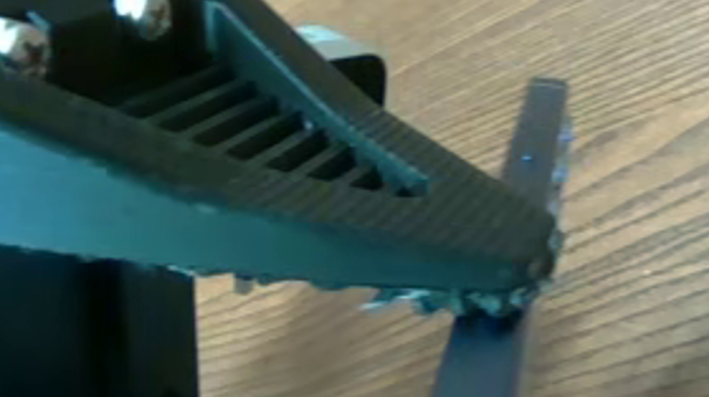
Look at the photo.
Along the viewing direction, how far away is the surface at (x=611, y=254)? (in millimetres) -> 272 millimetres
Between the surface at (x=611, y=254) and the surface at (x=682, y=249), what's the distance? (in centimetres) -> 2.6 centimetres
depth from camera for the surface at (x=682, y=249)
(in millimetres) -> 252 millimetres
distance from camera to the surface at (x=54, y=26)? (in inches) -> 4.0 inches
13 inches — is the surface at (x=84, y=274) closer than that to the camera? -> yes
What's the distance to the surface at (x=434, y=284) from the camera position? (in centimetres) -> 8.5 centimetres
